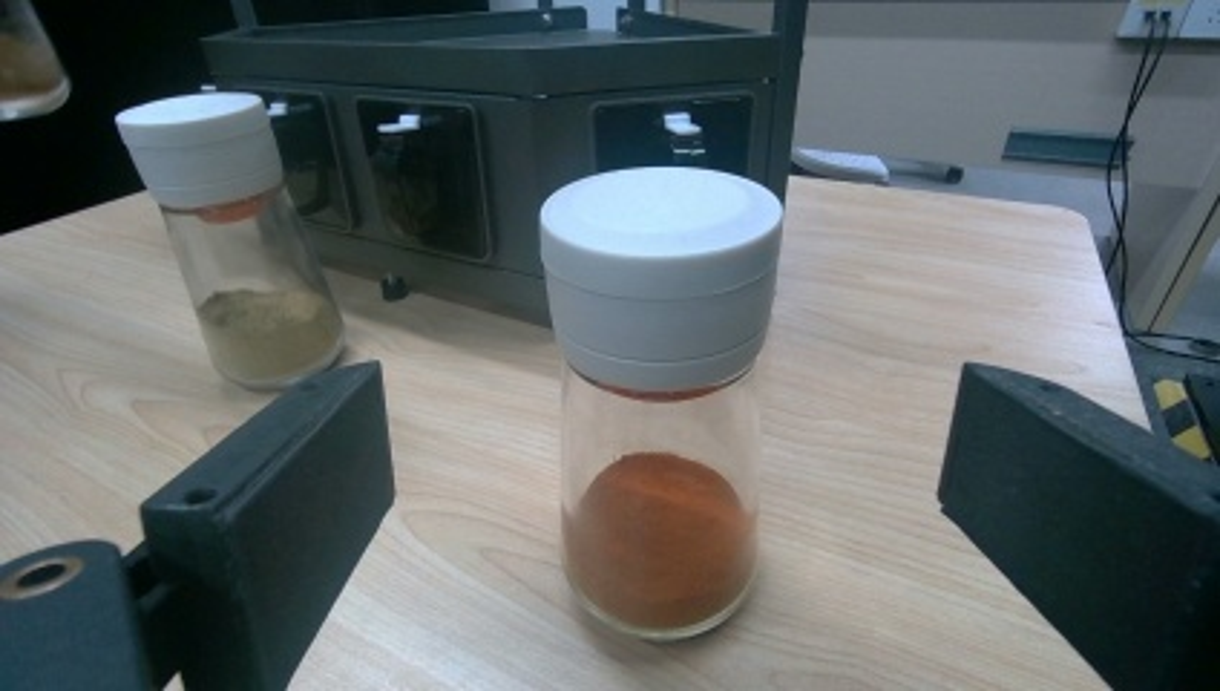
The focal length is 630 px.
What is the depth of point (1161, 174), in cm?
116.5
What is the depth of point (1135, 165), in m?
1.177
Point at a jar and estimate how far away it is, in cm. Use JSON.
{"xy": [657, 234], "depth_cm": 12.4}
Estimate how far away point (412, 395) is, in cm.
30.1
